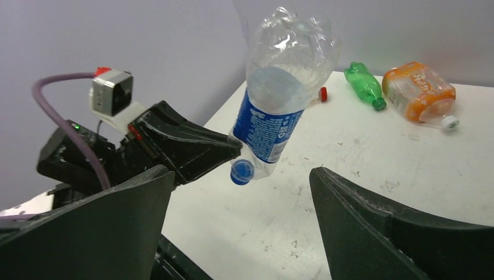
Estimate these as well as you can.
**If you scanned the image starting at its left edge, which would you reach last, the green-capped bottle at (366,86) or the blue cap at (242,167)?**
The green-capped bottle

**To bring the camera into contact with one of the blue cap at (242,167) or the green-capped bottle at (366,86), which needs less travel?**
The blue cap

